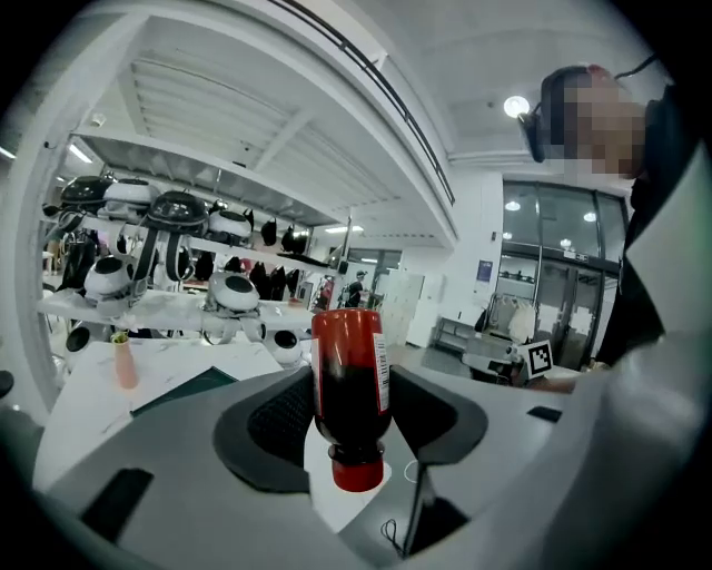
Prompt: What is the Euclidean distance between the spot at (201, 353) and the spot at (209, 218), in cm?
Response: It's about 72.4 cm.

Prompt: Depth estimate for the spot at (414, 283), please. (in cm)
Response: That's 379.2 cm.

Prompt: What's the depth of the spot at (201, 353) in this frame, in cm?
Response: Estimated at 46.6 cm.

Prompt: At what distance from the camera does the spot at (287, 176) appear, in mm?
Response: Maybe 2408 mm.

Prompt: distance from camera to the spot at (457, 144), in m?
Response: The spot at (457, 144) sits about 2.907 m away.

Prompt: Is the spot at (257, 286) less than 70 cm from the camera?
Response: no

